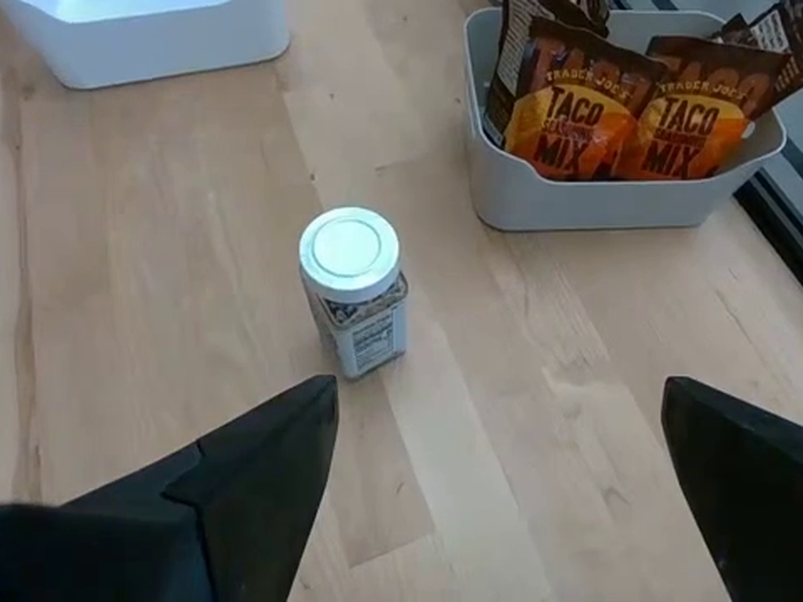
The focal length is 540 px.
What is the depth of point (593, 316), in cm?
35.6
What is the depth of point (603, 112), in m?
0.328
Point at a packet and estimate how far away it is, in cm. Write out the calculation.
Location: (586, 81)
Opposite edges: (518, 83), (632, 132)
Span in pixels = sqrt((632 - 518)^2 + (132 - 83)^2) = 124 px
Actual span ≈ 7.7 cm
Distance = focal length * actual span / span in pixels = 540 * 7.7 / 124 = 33.5 cm
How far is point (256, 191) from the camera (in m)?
0.382
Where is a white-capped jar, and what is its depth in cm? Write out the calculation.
Location: (348, 248)
Opposite edges: (309, 299), (406, 281)
Span in pixels = sqrt((406 - 309)^2 + (299 - 281)^2) = 99 px
Actual span ≈ 4.6 cm
Distance = focal length * actual span / span in pixels = 540 * 4.6 / 99 = 25.1 cm
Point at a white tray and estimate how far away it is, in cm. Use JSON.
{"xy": [522, 201], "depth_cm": 34.4}
